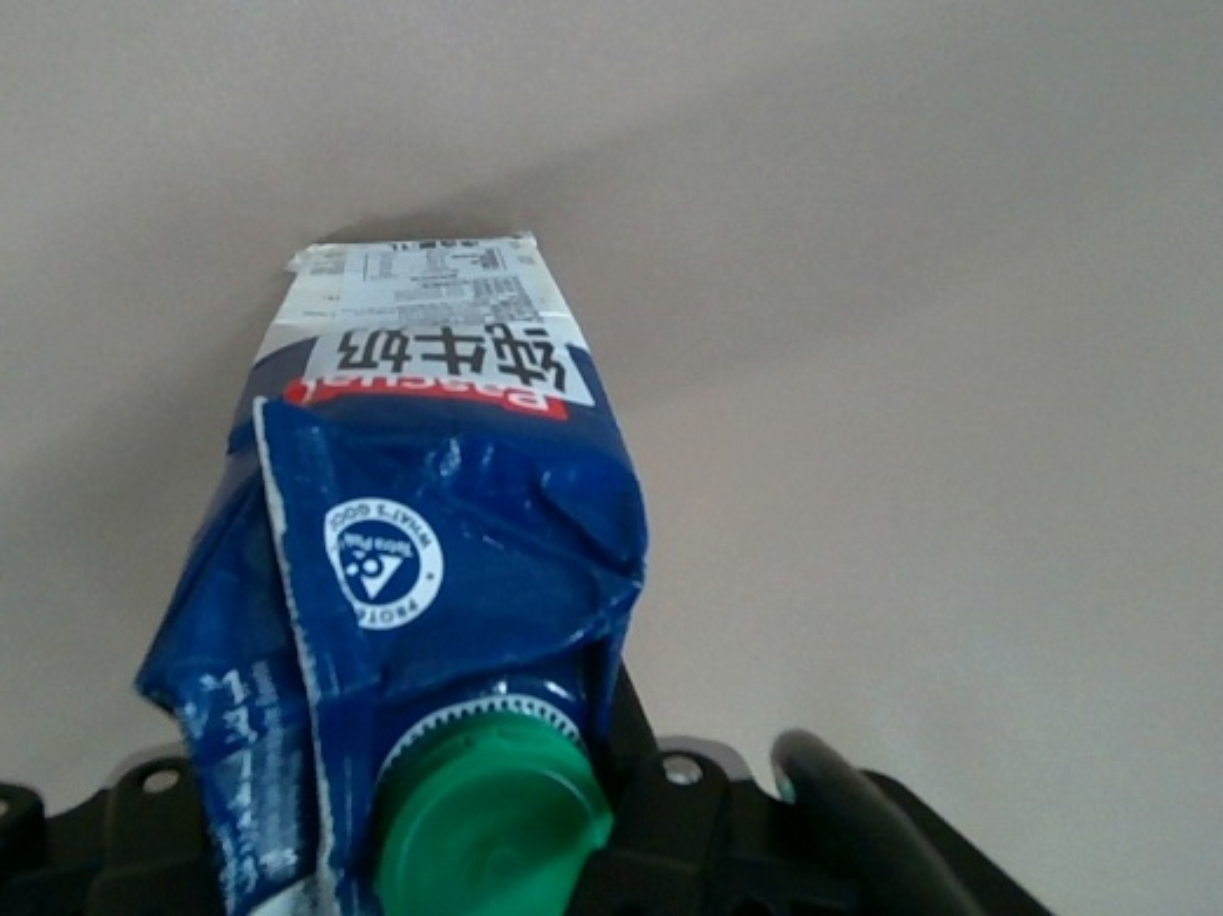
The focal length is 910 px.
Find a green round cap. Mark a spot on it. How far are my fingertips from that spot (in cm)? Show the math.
Where the fingertips would meet: pixel (440, 687), depth ~ 16.4 cm
Green round cap: pixel (497, 816), depth ~ 10.8 cm
Ahead = object depth - fingertip depth = 10.8 - 16.4 = -5.6 cm
Right of the fingertips ~ 1.1 cm
Down from the fingertips ~ -0.5 cm
Total distance = sqrt(ahead**2 + right**2 + down**2) = sqrt((-5.6)**2 + 1.1**2 + (-0.5)**2) = 5.7 cm
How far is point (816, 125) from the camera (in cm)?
29.2
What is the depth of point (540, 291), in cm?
24.3
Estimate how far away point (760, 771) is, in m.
0.385
